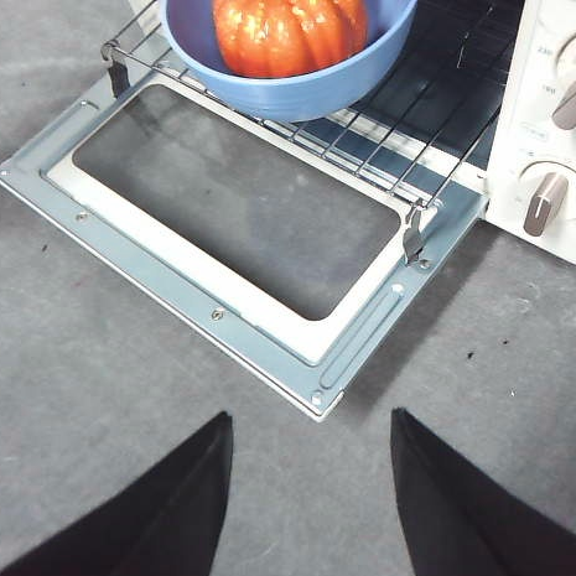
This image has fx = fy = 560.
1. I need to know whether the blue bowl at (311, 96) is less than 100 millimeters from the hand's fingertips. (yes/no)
no
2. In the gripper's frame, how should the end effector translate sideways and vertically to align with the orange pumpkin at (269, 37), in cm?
2.0 centimeters left and 9.1 centimeters up
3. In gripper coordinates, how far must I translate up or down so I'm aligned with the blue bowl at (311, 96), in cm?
6.4 centimeters up
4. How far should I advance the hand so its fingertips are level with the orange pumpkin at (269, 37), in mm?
~203 millimeters
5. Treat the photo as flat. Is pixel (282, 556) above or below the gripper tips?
below
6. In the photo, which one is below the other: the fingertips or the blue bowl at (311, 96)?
the fingertips
